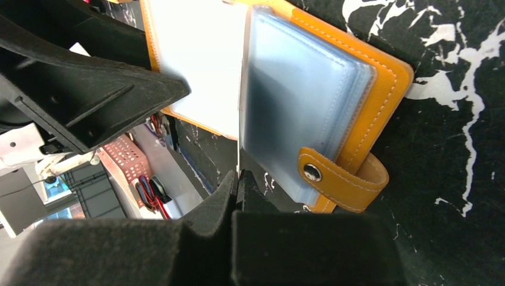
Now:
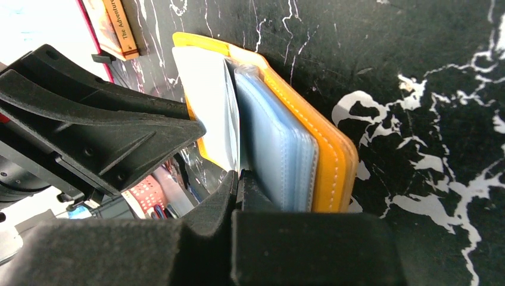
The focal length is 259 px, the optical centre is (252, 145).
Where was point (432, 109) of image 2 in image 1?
out of view
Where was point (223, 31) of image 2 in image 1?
out of view
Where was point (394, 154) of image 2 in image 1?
[405, 35]
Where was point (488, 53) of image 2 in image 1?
out of view
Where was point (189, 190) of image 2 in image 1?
[178, 151]
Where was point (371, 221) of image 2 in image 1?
on the gripper
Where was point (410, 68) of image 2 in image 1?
out of view
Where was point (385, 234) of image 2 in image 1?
on the gripper
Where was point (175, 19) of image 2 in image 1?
out of view
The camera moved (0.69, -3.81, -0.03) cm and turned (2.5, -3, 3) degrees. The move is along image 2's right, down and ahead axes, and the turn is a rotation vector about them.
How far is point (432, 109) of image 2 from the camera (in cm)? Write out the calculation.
In image 1: out of view, so can't triangulate
Depth by eye ~ 6.8 cm
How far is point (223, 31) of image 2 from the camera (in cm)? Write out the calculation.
In image 1: out of view, so can't triangulate
Depth by eye ~ 13.5 cm
